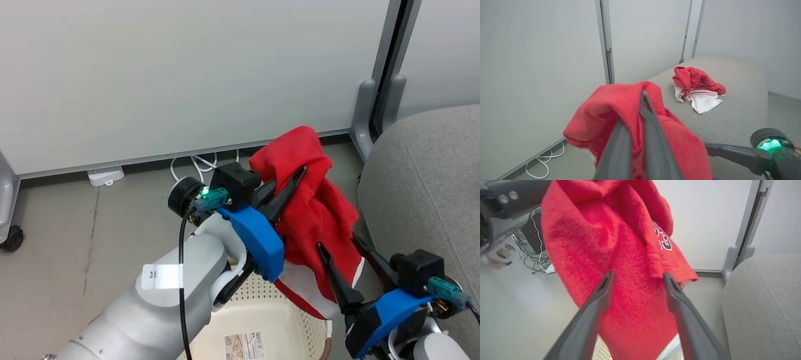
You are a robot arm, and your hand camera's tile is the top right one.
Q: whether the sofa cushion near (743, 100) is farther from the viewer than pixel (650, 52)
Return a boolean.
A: False
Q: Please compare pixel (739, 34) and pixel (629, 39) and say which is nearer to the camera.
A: Pixel (629, 39).
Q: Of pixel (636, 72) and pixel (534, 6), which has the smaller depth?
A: Pixel (534, 6).
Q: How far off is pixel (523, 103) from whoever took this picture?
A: 18.9 inches.
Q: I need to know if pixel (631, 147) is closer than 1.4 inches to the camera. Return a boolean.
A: False
